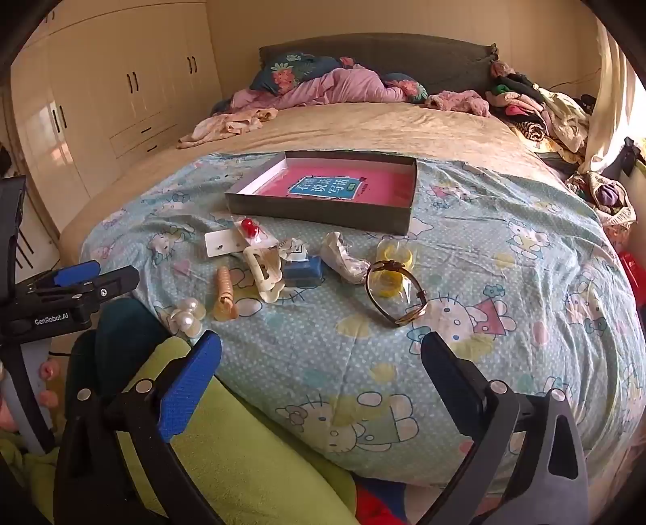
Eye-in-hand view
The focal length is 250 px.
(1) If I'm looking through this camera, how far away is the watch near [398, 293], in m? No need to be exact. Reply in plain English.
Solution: Looks like 0.26 m.
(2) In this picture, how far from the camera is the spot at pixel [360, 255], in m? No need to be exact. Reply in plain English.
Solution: It's roughly 0.30 m from the lens.
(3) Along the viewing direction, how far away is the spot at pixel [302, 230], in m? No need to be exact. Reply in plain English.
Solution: The spot at pixel [302, 230] sits about 0.35 m away.
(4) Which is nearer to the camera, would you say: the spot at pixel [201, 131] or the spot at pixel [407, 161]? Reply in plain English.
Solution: The spot at pixel [407, 161], by the look of it.
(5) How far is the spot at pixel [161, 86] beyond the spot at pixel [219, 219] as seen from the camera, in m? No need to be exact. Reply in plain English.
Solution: Looks like 1.15 m.
